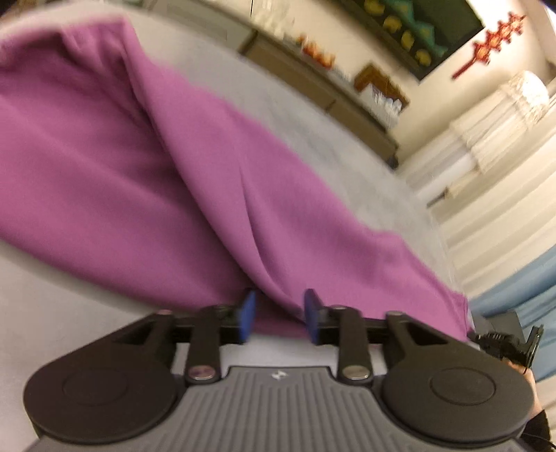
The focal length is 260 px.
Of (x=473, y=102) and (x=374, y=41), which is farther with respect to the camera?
(x=473, y=102)

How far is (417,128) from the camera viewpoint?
1861 millimetres

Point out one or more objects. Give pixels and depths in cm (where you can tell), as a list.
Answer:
- grey bench [313, 114]: 58.8 cm
- purple garment [146, 167]

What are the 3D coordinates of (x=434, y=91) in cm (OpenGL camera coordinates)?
(123.0, 117.8, -157.3)

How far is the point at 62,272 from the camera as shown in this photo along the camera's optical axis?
0.14 metres

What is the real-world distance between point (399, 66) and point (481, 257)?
1.52 metres

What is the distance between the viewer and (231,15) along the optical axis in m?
1.00

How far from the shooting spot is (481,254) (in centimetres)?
152.9

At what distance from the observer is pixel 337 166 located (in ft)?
1.64

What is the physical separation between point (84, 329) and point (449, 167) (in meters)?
2.15

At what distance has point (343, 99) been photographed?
4.523 ft

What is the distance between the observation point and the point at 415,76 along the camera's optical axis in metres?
1.43

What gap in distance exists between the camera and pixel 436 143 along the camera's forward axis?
167.5 centimetres

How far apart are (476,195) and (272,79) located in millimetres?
1928

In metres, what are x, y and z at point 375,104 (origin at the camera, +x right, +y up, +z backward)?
(0.591, 0.831, -1.385)

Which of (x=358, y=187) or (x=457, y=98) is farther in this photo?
(x=457, y=98)

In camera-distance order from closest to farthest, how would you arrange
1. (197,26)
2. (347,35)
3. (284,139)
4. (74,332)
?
(74,332)
(284,139)
(197,26)
(347,35)

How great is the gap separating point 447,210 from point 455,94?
992mm
